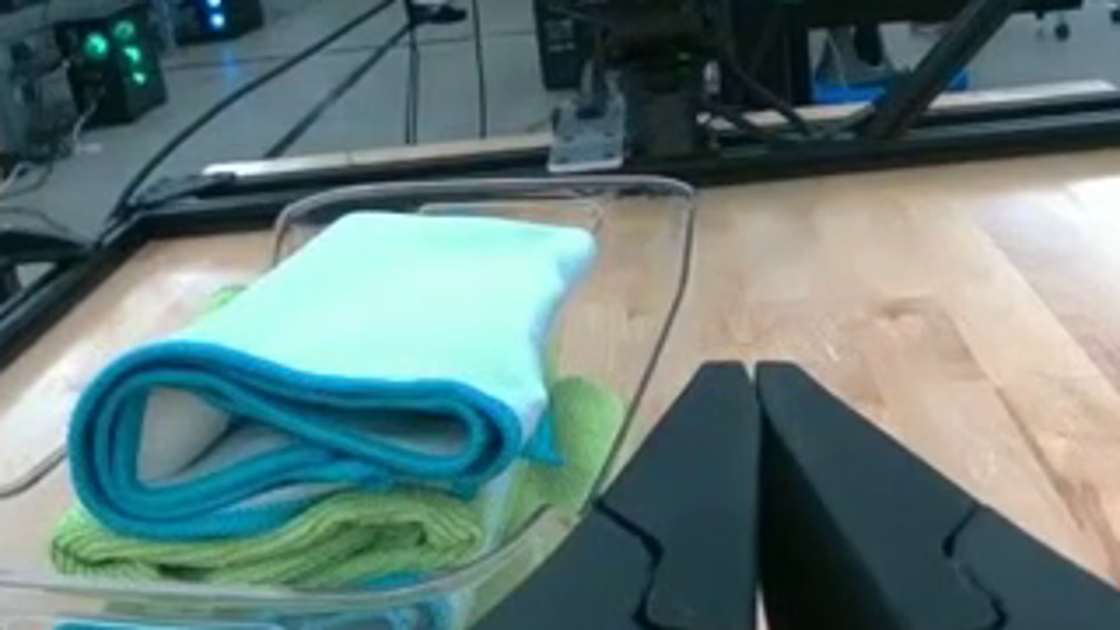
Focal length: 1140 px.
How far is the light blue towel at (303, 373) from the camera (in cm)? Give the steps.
Physical size: about 11.2 cm
Edges: (74, 412), (547, 332)
Size in the image = sqrt((547 - 74)^2 + (412 - 332)^2) = 480 px
Distance from the camera = focal length * physical size / size in the image = 1140 * 11.2 / 480 = 26.6 cm
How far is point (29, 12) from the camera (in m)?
4.004
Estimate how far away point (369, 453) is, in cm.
24.9
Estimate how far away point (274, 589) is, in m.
0.255
